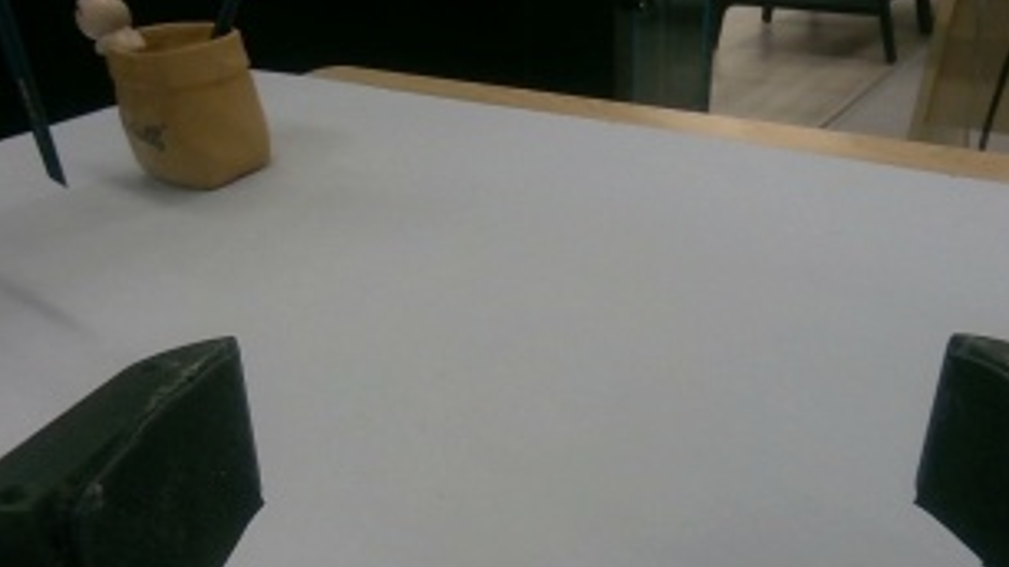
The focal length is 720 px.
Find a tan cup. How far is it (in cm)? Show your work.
Pixel: (186, 87)
Endpoints: (122, 124), (252, 86)
Size in pixels = sqrt((252 - 122)**2 + (124 - 86)**2) = 135 px
True size ~ 7.7 cm
Depth = focal length * true size / size in pixels = 720 * 7.7 / 135 = 41.1 cm
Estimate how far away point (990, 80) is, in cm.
131.1
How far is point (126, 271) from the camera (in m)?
0.34
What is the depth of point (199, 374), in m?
0.08
